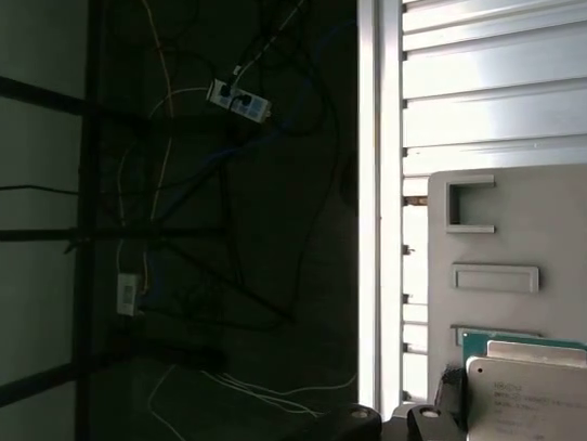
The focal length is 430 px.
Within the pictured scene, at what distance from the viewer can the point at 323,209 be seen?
1.187m

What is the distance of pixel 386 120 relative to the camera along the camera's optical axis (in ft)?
1.112

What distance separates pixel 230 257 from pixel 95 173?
67.6 cm

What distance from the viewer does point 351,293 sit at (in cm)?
114.7

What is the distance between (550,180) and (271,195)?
1.001 metres

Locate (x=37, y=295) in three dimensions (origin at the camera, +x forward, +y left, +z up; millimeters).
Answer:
(1417, 865, -252)

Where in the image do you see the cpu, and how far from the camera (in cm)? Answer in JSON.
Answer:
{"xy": [543, 422], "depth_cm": 12.4}

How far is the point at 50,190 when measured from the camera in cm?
143.8

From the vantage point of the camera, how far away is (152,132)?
147.4cm

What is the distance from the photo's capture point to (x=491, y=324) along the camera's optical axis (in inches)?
11.84

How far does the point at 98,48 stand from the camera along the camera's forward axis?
158.3 centimetres

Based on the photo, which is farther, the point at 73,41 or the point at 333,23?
the point at 73,41

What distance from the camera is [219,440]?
52.15 inches

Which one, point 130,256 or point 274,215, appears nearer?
point 274,215

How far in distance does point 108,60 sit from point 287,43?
2.451ft

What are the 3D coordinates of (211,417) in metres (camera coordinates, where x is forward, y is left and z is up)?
(1.338, 0.259, -0.623)

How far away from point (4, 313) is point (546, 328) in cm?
151.6

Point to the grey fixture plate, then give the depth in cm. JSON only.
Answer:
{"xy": [530, 233], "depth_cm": 29.2}
